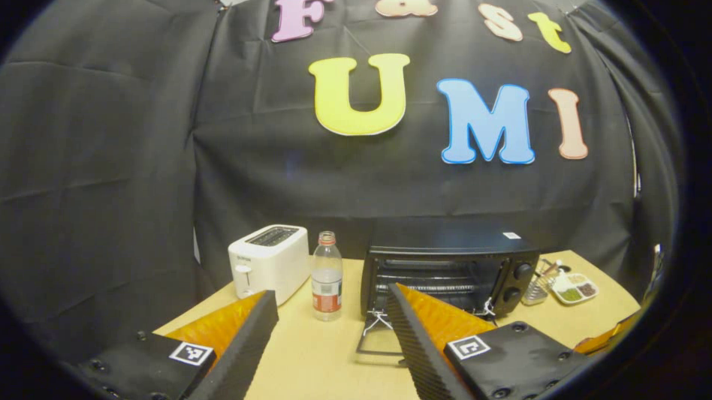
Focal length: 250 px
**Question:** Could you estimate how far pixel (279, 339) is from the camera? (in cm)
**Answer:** 39.9 cm.

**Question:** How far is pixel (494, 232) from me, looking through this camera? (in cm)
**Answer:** 49.2 cm.

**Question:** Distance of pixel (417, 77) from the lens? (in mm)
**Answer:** 705 mm.

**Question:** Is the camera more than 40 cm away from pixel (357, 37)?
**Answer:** Yep.

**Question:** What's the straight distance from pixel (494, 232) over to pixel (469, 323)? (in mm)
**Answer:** 481 mm.

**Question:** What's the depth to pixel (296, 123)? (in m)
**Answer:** 0.764 m.

